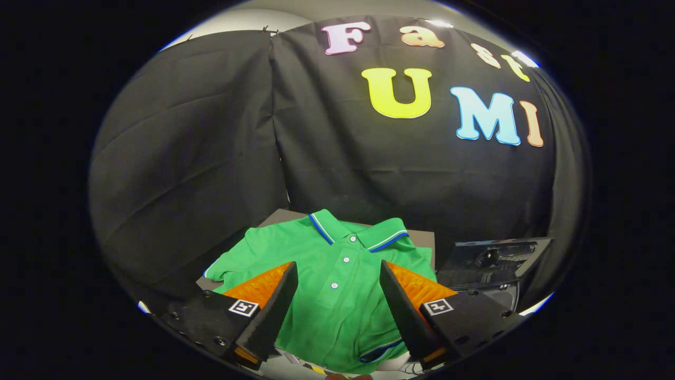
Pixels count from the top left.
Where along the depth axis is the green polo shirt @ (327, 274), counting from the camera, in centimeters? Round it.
Maybe 21 cm.
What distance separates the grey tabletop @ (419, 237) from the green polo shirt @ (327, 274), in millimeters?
About 183 mm, straight-line.
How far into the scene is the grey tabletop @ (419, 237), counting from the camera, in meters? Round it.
Somewhere near 0.29 m.
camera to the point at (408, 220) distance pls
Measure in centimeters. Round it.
85 cm, roughly.
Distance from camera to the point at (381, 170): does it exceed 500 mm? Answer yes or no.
yes
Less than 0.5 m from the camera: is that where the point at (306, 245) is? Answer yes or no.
yes
